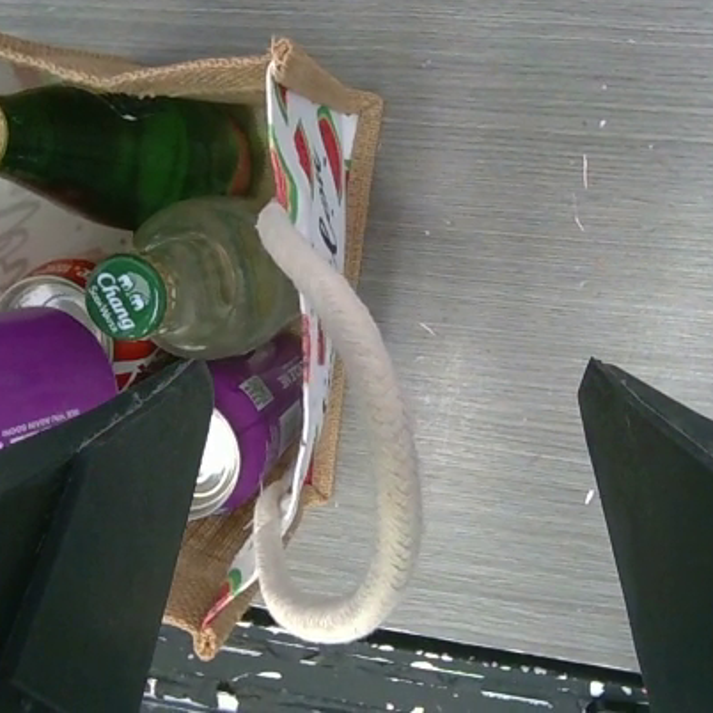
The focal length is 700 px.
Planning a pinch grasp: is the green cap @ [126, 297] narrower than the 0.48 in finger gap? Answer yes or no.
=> no
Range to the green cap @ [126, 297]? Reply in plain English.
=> About 8.3 in from the camera.
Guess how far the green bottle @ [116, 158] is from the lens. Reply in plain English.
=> About 9.9 in from the camera.
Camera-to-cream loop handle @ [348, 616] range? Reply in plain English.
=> Close to 5.9 in.
